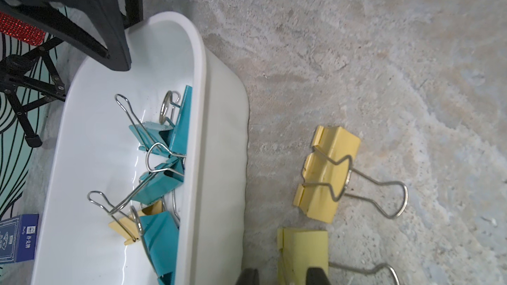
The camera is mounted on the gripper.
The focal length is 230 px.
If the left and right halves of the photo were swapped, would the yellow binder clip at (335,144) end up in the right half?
no

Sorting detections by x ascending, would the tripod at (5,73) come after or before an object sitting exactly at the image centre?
before

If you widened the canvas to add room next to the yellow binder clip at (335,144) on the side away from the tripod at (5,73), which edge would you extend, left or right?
right

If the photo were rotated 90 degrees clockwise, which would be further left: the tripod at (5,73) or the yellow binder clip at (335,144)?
the yellow binder clip

